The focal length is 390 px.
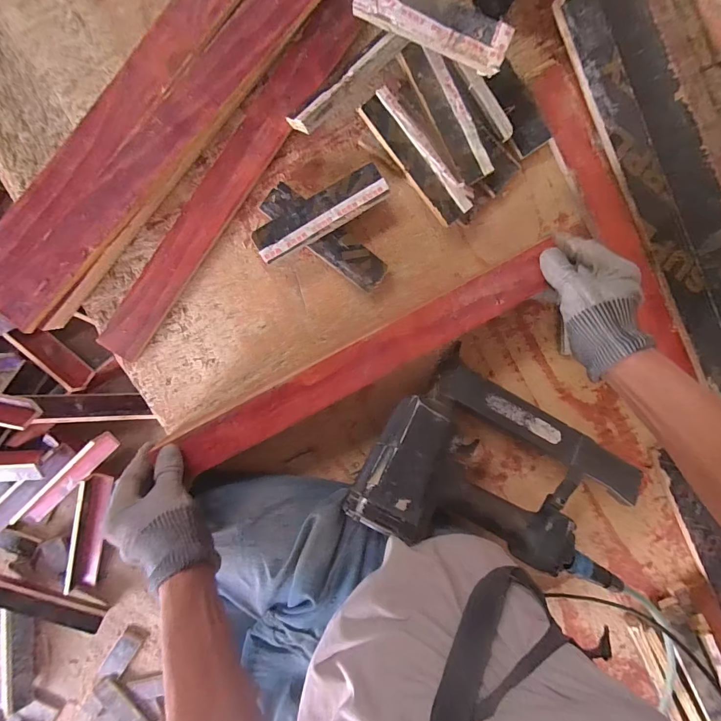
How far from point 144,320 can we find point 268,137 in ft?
0.86

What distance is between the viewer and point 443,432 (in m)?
0.44

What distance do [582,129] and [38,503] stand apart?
1.46m

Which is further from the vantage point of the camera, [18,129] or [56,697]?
[56,697]

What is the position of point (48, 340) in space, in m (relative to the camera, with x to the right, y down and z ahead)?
(-0.810, -0.053, 1.009)

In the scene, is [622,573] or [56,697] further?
[56,697]

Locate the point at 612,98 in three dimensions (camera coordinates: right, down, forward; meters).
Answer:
(0.287, -0.298, 0.443)

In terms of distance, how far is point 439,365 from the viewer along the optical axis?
492 mm

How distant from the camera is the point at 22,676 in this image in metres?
1.12

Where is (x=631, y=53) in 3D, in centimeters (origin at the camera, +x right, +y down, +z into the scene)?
(31.6, -35.9, 45.4)

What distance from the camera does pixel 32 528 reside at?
1097 mm

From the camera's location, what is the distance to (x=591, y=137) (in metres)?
0.46

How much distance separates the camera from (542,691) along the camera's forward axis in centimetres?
29.5

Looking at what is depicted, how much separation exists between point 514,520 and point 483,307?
0.24 meters

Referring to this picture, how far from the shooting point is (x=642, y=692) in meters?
0.57

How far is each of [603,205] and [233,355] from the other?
49.3 centimetres

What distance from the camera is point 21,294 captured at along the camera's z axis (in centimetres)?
42.8

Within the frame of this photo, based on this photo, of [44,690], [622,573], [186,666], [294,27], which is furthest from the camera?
[44,690]

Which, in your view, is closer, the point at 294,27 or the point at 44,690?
the point at 294,27

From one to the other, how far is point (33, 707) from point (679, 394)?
70.04 inches

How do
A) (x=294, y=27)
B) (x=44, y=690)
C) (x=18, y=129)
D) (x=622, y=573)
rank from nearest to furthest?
(x=294, y=27), (x=18, y=129), (x=622, y=573), (x=44, y=690)

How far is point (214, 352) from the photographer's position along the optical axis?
1.591 ft

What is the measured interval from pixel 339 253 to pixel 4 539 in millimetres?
1304
